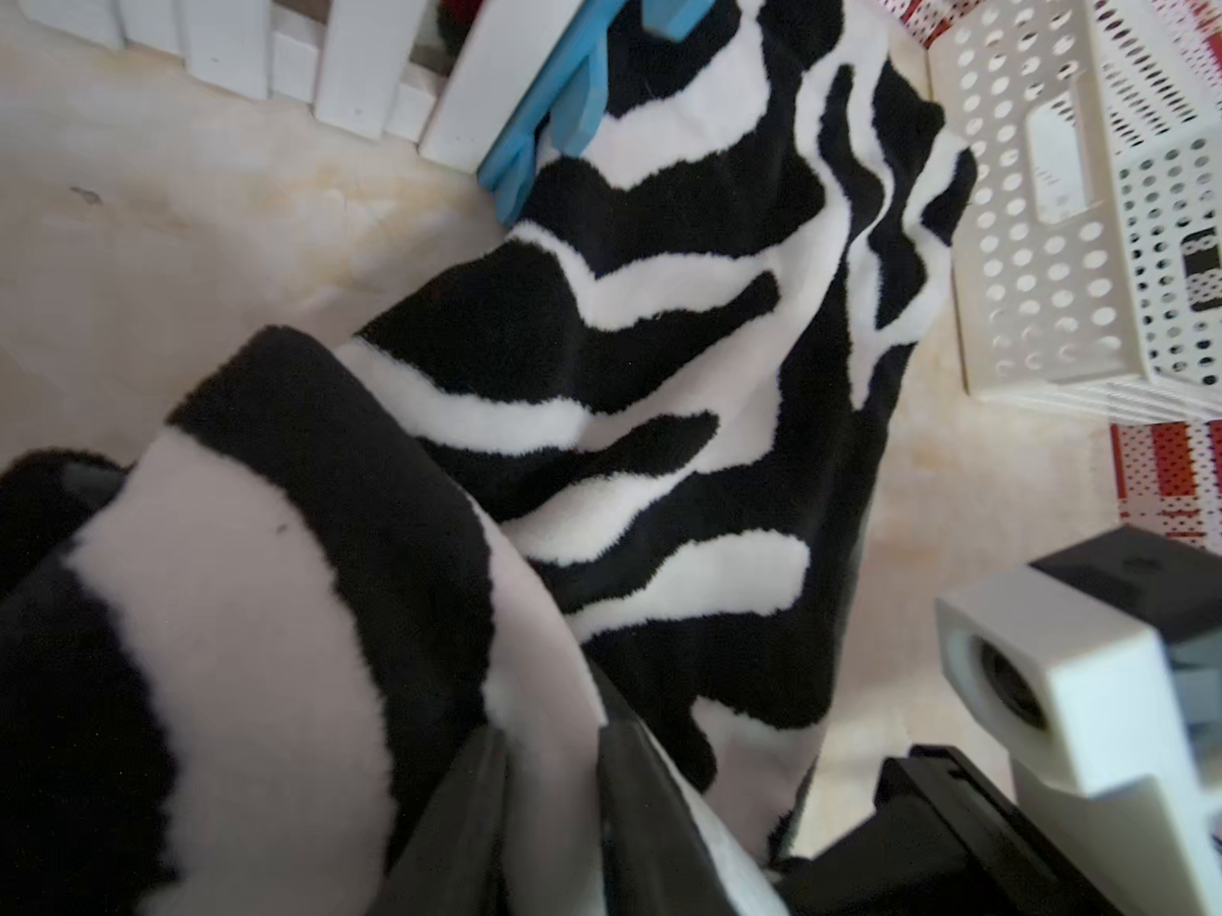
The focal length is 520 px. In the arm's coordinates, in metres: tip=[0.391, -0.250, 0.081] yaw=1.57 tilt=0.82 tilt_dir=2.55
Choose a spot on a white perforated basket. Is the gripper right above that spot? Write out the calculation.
White perforated basket: pixel (1102, 270)
Going straight down, the gripper lands at: (546, 756)
Offset right in the image ≈ 0.331 m
Offset up in the image ≈ 0.173 m
Image right, in the arm's axes = (cos(yaw), sin(yaw)) = (cos(1.57), sin(1.57)) = (0.001, 1.000)
Image up, in the arm's axes = (-sin(yaw), cos(yaw)) = (-1.000, 0.001)
Move = offset right × image right + offset up × image up = 0.331 × (0.001, 1.000) + 0.173 × (-1.000, 0.001) = (-0.173, 0.331) m
Goal = tip + move = (0.391, -0.250) + (-0.173, 0.331) = (0.218, 0.081) m
Distance to move = √((-0.173)² + 0.331²) = 0.373 m
Lined up (within 0.02 m)? 0.373 ≥ 0.02, so no
